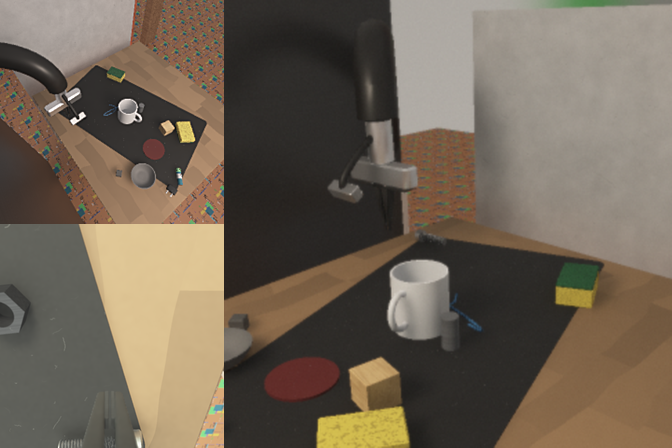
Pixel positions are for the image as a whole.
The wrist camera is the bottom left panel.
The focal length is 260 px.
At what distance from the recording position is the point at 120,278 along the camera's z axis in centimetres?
15.4

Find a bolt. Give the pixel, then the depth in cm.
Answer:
[107,445], 21.1 cm

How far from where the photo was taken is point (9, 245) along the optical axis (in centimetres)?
14.2

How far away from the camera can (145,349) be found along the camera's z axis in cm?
18.1

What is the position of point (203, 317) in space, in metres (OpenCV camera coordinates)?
(0.061, -0.012, 0.167)

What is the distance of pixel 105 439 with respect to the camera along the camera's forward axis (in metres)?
0.213

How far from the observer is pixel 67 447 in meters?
0.211

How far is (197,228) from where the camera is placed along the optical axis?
0.138 metres

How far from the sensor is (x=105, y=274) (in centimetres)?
15.3

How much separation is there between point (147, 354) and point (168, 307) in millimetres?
39

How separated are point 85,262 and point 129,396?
109 mm

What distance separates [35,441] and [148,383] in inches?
4.58

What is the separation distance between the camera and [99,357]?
0.182m

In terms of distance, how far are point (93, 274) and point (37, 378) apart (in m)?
0.091

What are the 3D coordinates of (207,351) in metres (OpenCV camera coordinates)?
(0.069, 0.011, 0.182)
